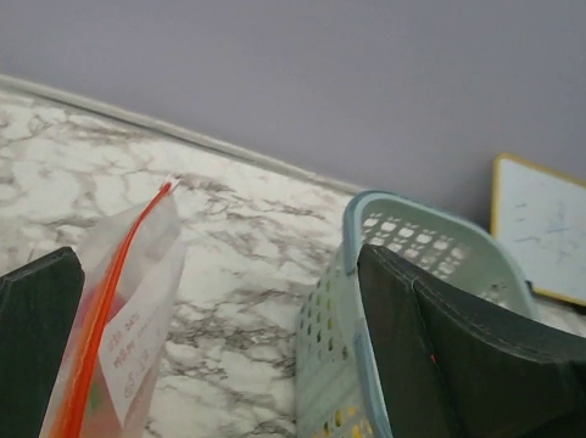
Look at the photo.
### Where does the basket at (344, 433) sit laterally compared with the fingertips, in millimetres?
85 mm to the right

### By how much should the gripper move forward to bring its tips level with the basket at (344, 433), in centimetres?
Approx. 1.2 cm

